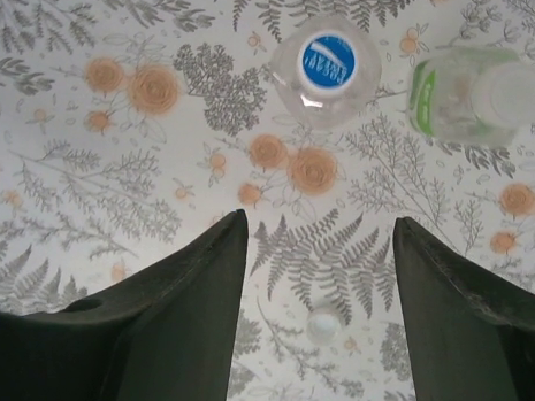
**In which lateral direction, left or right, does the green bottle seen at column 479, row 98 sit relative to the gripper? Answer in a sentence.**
From the hand's current position, the green bottle seen at column 479, row 98 is to the right.

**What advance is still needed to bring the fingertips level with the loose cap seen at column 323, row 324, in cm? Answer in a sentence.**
The gripper's remaining advance to be level with the loose cap seen at column 323, row 324 is 6.5 centimetres.

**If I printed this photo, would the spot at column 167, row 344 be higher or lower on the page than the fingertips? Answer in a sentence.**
In the photo, the spot at column 167, row 344 appears lower than the fingertips.

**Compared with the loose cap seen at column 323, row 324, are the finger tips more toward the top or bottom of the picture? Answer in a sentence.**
The finger tips are closer to the top edge than the loose cap seen at column 323, row 324.

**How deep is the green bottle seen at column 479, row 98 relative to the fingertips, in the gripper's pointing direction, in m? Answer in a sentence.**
Along where the gripper points, the separation between its tips and the green bottle seen at column 479, row 98 is 0.086 metres.

